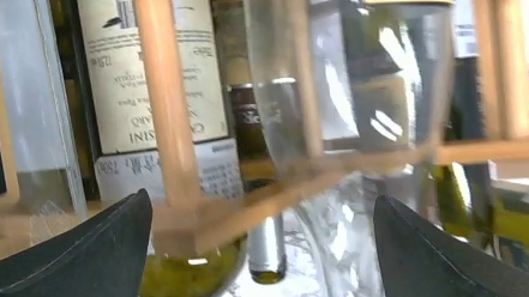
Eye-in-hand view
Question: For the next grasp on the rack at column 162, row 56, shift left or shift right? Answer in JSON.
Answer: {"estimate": "left"}

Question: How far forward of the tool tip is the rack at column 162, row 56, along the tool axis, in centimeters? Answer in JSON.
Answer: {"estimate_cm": 4.5}

